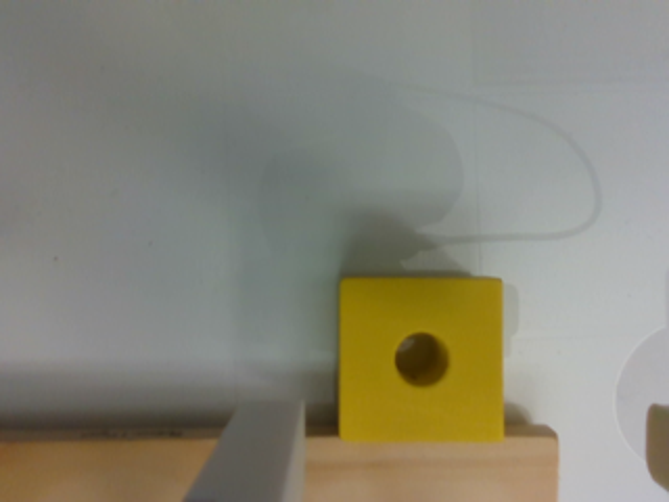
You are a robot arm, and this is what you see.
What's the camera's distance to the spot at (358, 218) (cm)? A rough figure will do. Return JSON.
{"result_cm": 22}

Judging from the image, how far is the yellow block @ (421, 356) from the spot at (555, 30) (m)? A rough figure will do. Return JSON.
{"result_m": 0.12}

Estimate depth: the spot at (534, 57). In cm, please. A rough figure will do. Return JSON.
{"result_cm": 23}

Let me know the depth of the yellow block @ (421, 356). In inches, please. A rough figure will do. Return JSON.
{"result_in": 9}

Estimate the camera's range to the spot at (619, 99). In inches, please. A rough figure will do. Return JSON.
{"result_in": 9}

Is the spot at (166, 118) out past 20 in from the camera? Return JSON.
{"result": false}

